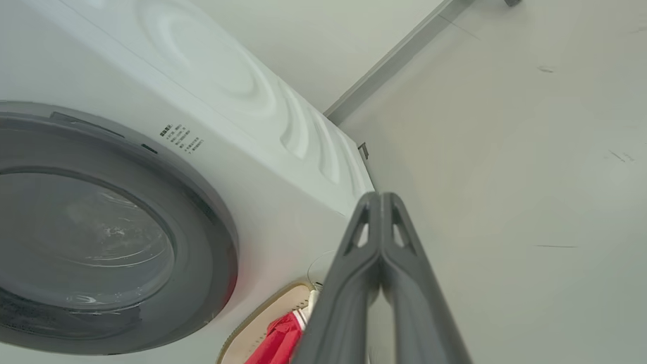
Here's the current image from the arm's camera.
Ranking the spot at <476, 15> and the spot at <257, 157> by depth, the farther comes out as the spot at <476, 15>.
From the lens, the spot at <605, 100> is about 0.521m away.
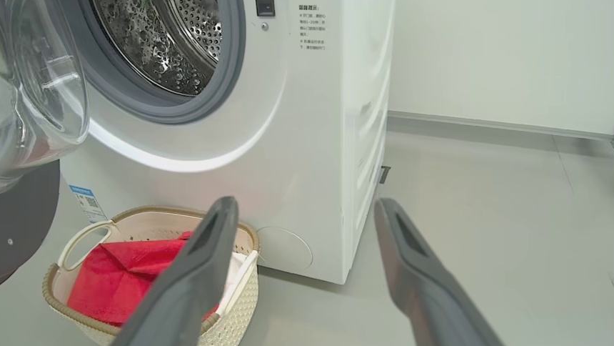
Ranking the spot at <495, 59> and the spot at <364, 176> by depth, the farther comes out as the spot at <495, 59>.
From the lens, the spot at <458, 111> is about 1.008m away.
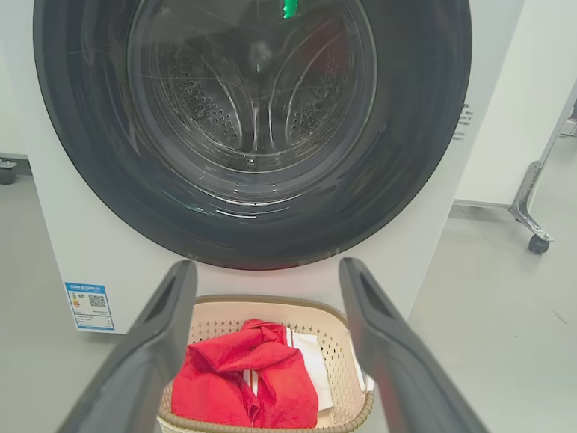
Ranking the spot at <368, 215> and the spot at <570, 26> by depth, the farther comes out as the spot at <570, 26>.
From the lens, the spot at <201, 228> is about 0.507m away.
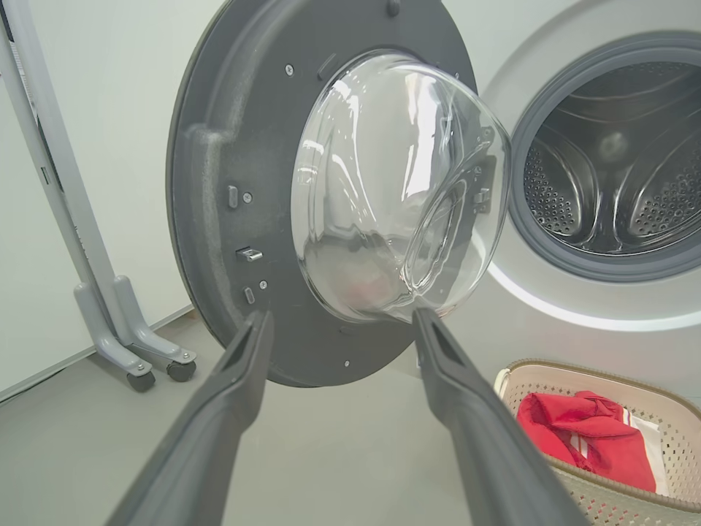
Ranking the spot at <351, 443> and the spot at <491, 329> by depth, the farther comes out as the spot at <491, 329>.
From the lens, the spot at <615, 201> is about 0.568m away.
